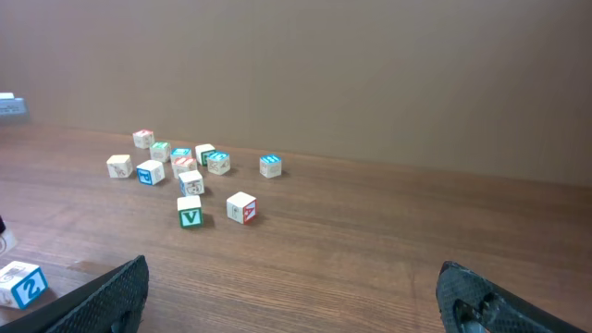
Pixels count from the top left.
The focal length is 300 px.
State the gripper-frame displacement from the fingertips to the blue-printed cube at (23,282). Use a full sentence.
Using the gripper's own axes, the move from the fingertips to the blue-printed cube at (23,282) is 25.0 cm left, 14.2 cm down and 13.2 cm forward.
